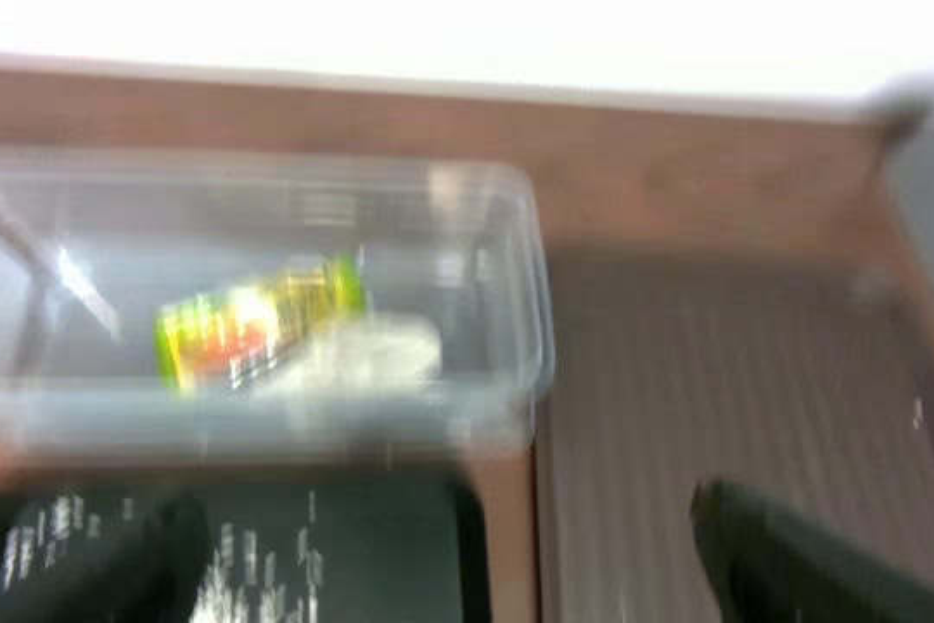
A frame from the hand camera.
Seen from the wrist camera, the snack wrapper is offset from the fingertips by 5.4 inches to the left.
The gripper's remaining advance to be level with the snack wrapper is 9.5 inches.
